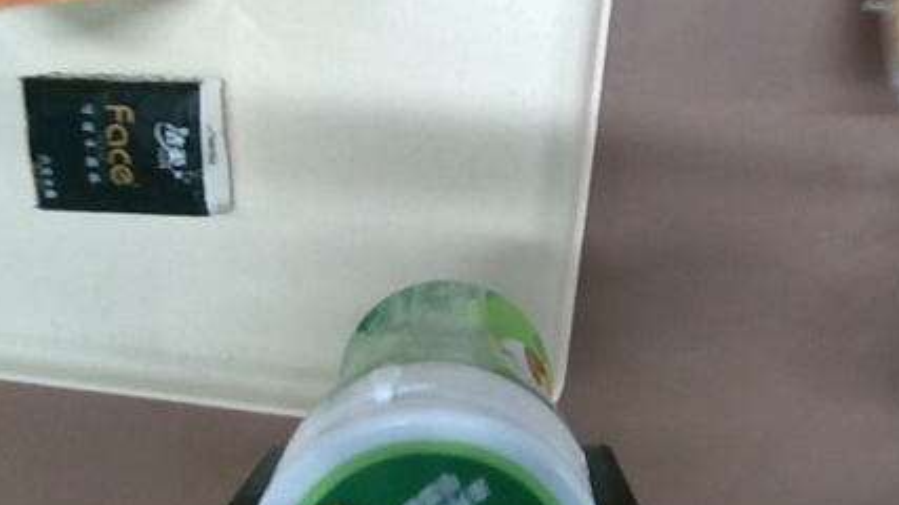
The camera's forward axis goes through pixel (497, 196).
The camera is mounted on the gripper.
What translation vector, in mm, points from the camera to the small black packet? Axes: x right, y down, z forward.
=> (-145, -20, 310)
